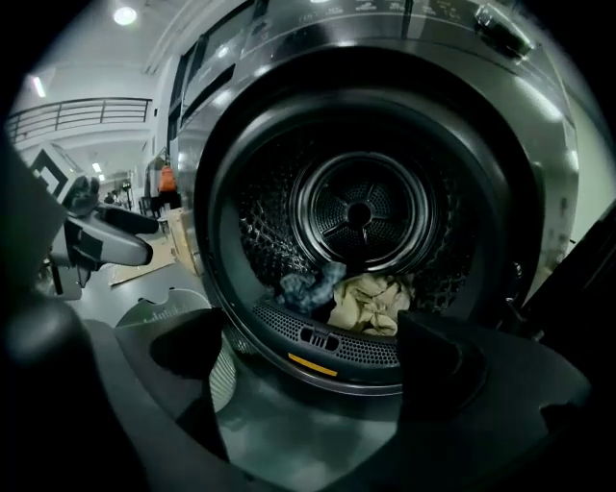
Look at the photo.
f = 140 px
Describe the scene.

A wide-angle view looks into an open front-loading laundry machine, with a dark blue cloth and a pale yellowish cloth near the front of its drum. Dark gripper jaws reach in from the bottom of the view, and another gripper is visible on the left. Behind it is a bright indoor space with ceiling lights and a railing.

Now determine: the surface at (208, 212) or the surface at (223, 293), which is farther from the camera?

the surface at (223, 293)

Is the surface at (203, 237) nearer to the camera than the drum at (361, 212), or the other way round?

the surface at (203, 237)

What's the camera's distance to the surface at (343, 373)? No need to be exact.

~21 cm

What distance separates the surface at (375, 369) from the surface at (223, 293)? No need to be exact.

~33 cm

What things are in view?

Laundry machine, two cloths, grippers, basket, railing, ceiling lights

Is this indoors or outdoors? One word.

Indoors

